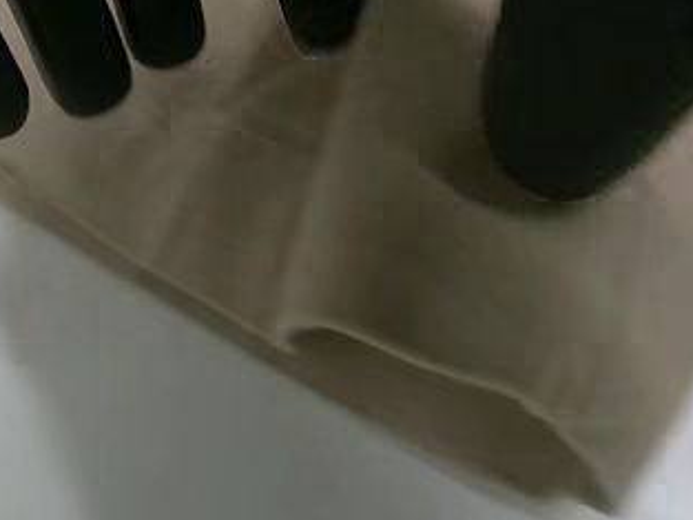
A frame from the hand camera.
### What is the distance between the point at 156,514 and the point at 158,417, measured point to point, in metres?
0.02 metres.

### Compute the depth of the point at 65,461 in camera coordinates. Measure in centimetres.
20 centimetres.

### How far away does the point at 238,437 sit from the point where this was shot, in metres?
0.21 metres.

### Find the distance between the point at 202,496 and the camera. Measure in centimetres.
20 centimetres.

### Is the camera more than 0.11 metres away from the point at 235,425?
Yep.

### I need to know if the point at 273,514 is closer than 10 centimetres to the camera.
Nope.

